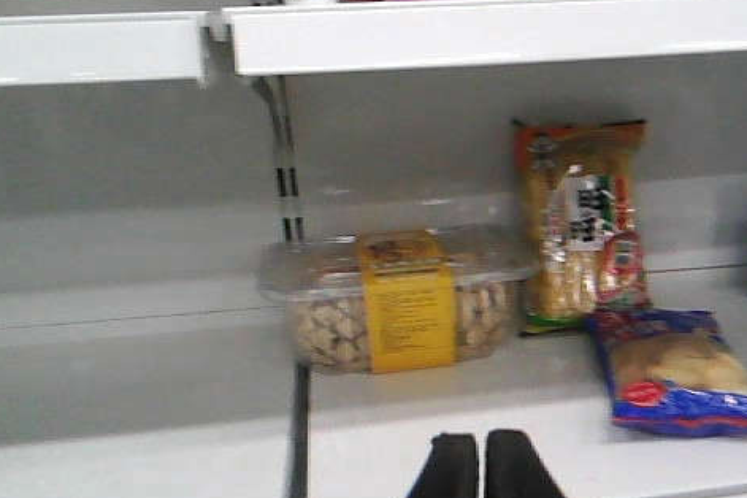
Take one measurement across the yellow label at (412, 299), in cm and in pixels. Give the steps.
True size: about 7.3 cm
Endpoints: (364, 305), (453, 294)
Apparent size = sqrt((453 - 364)^2 + (305 - 294)^2) = 90 px
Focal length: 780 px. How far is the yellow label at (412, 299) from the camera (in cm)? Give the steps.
Distance from the camera = focal length * true size / apparent size = 780 * 7.3 / 90 = 63.3 cm
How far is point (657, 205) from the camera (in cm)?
83.4
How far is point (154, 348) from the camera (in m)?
0.754
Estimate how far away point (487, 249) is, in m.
0.713
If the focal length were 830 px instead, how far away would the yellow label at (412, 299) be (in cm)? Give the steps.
Distance from the camera = focal length * true size / apparent size = 830 * 7.3 / 90 = 67.3 cm
